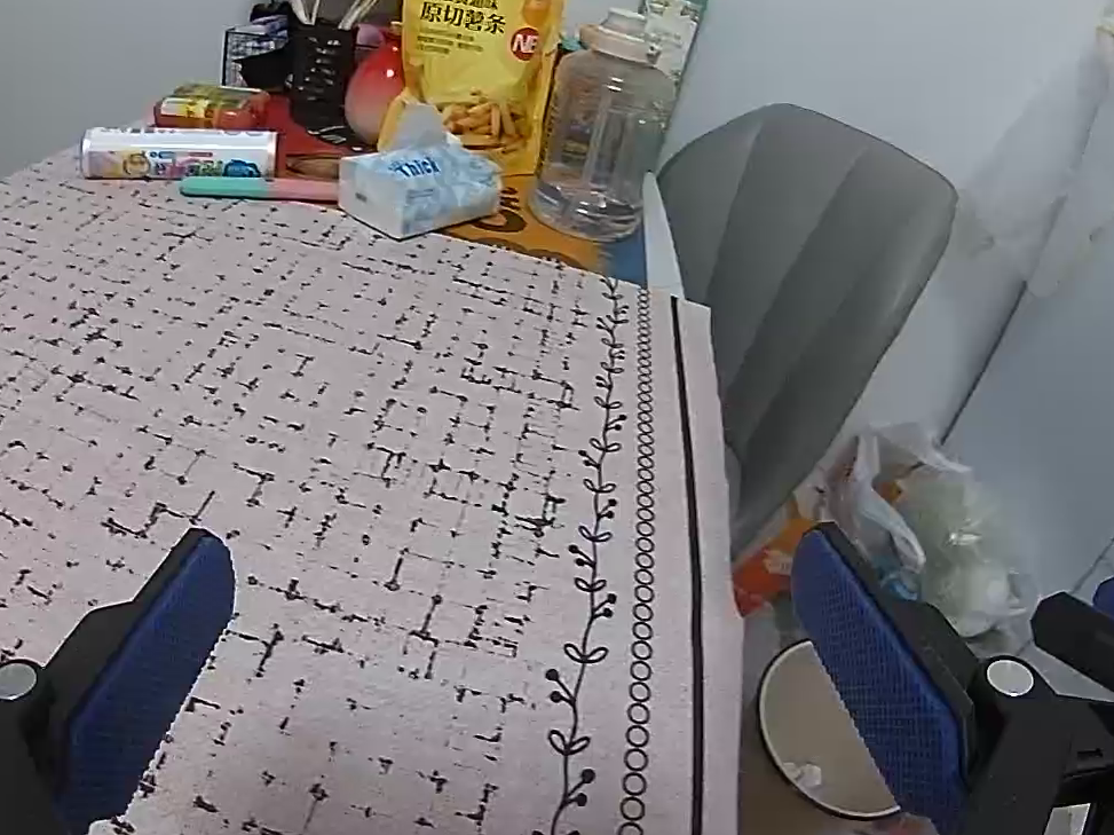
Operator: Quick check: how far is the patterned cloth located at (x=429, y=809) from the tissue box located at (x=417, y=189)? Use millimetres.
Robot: 489
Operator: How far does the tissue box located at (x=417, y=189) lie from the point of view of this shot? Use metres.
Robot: 0.599
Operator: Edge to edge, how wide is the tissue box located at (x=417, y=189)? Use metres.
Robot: 0.077
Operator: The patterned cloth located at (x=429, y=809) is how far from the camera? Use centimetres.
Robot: 21.8
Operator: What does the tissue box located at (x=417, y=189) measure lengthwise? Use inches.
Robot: 6.1
